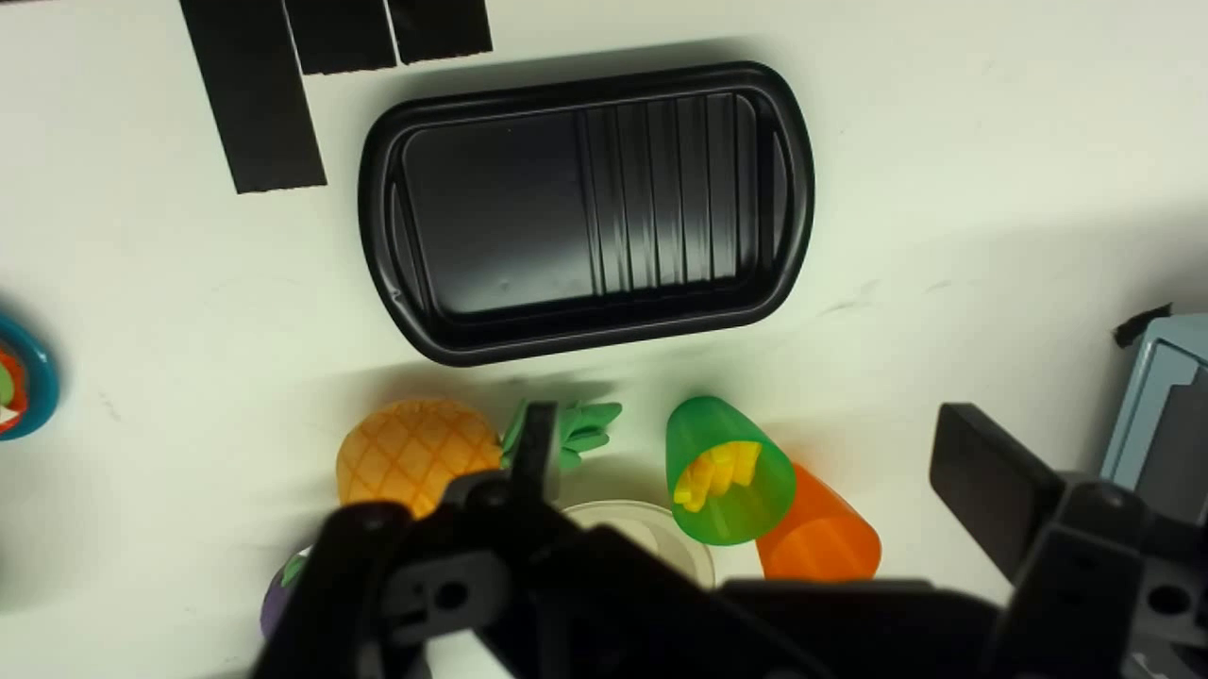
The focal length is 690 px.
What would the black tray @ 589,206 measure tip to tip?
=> approximately 26.0cm
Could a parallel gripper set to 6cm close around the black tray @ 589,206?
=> no
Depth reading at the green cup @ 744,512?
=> approximately 44.4cm
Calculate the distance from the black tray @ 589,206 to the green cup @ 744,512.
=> approximately 21.7cm
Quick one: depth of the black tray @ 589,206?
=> approximately 41.8cm
